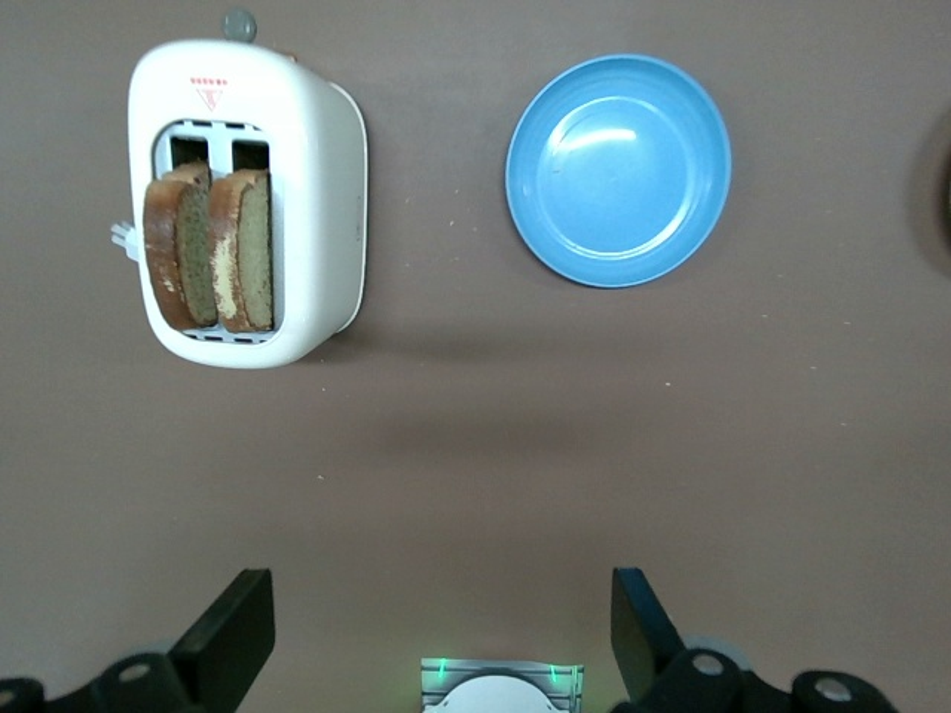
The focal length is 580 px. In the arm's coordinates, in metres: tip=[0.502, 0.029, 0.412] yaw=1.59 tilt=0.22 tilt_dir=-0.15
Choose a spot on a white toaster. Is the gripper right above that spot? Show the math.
White toaster: at (320, 178)
Where the gripper would land: (484, 299)
Offset right in the picture ~ -0.107 m
Offset up in the picture ~ 0.114 m
Picture right, in the arm's axes = (cos(yaw), sin(yaw)) = (cos(1.59), sin(1.59)) = (-0.019, 1.000)
Picture up, in the arm's axes = (-sin(yaw), cos(yaw)) = (-1.000, -0.019)
Move = offset right * picture right + offset up * picture up = -0.107 * (-0.019, 1.000) + 0.114 * (-1.000, -0.019) = (-0.112, -0.109) m
New position = tip + move = (0.502, 0.029) + (-0.112, -0.109) = (0.390, -0.080) m
Length of the move = sqrt((-0.112)**2 + (-0.109)**2) = 0.156 m
Lined up (within 0.02 m)? 0.156 >= 0.02, so no
